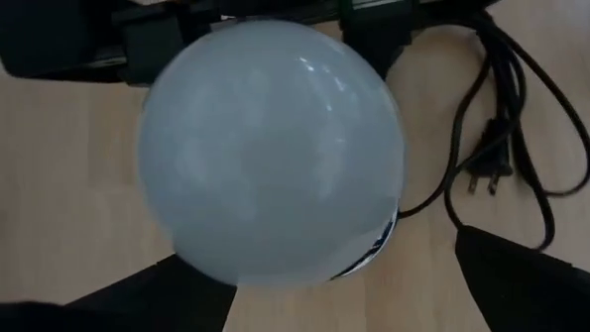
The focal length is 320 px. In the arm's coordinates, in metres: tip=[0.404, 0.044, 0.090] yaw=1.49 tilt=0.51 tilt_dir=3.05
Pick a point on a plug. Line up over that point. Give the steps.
Plug: pixel (490, 166)
Going straight down, the gripper lands at: (351, 235)
Error right in the picture ≈ 0.101 m
Error up in the picture ≈ 0.041 m
Picture right, in the arm's axes = (cos(yaw), sin(yaw)) = (cos(1.49), sin(1.49)) = (0.081, 0.997)
Picture up, in the arm's axes = (-sin(yaw), cos(yaw)) = (-0.997, 0.081)
Move = error right × picture right + error up × picture up = 0.101 × (0.081, 0.997) + 0.041 × (-0.997, 0.081) = (-0.033, 0.104) m
Target = tip + move = (0.404, 0.044) + (-0.033, 0.104) = (0.371, 0.148) m
Distance to move = √((-0.033)² + 0.104²) = 0.109 m
Already lined up (within 0.02 m)? 0.109 ≥ 0.02, so no
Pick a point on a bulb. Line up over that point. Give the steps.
Bulb: pixel (270, 150)
Going straight down, the gripper lands at: (351, 235)
Error right in the picture ≈ -0.020 m
Error up in the picture ≈ 0.017 m
Picture right, in the arm's axes = (cos(yaw), sin(yaw)) = (cos(1.49), sin(1.49)) = (0.081, 0.997)
Picture up, in the arm's axes = (-sin(yaw), cos(yaw)) = (-0.997, 0.081)
Move = error right × picture right + error up × picture up = -0.020 × (0.081, 0.997) + 0.017 × (-0.997, 0.081) = (-0.019, -0.019) m
Target = tip + move = (0.404, 0.044) + (-0.019, -0.019) = (0.385, 0.025) m
Distance to move = √((-0.019)² + (-0.019)²) = 0.027 m
Already lined up (within 0.02 m)? 0.027 ≥ 0.02, so no
